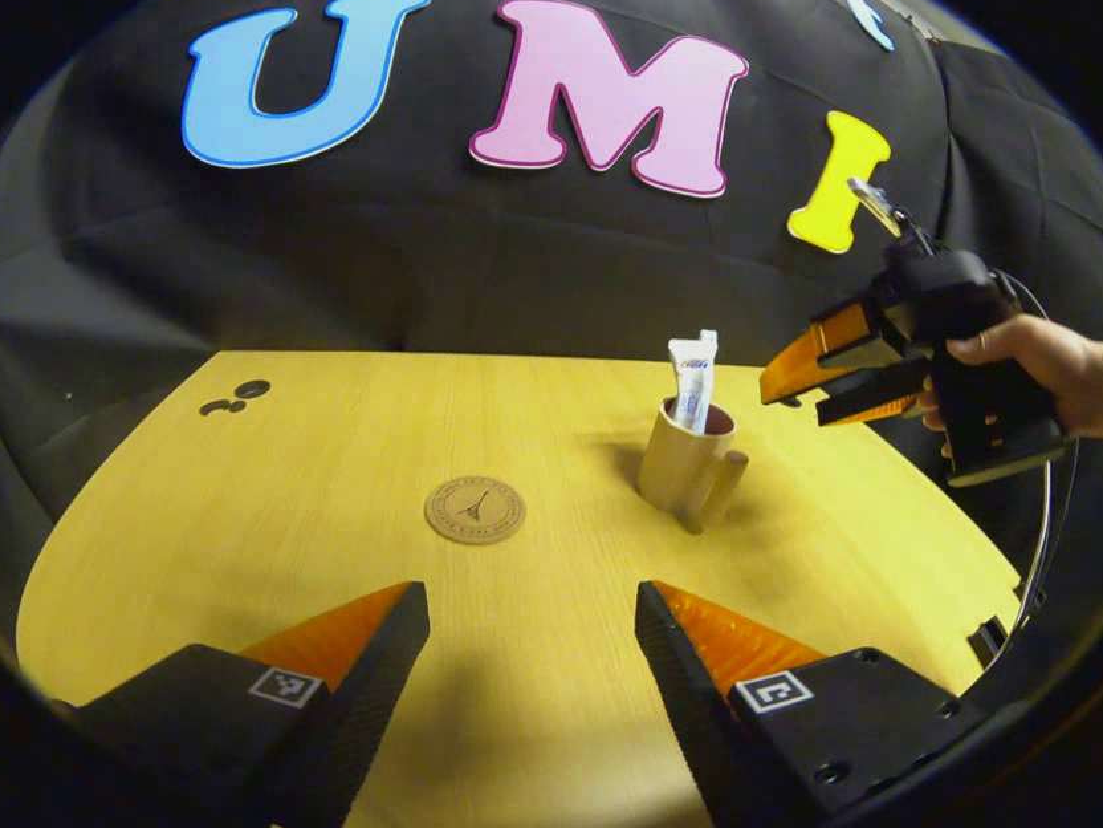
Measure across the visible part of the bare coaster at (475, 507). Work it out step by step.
Real size ≈ 9.1 cm
Opposite edges: (424, 510), (525, 510)
Size in the image = 525 - 424 = 101 px
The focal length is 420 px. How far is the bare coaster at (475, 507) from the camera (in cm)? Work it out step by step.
Distance from the camera = focal length × real size / size in the image = 420 × 9.1 / 101 = 37.8 cm
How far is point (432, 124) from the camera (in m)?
0.39
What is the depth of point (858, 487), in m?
0.43
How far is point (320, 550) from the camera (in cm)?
29.4
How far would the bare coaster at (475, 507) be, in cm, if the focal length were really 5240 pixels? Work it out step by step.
Distance from the camera = focal length × real size / size in the image = 5240 × 9.1 / 101 = 472.1 cm
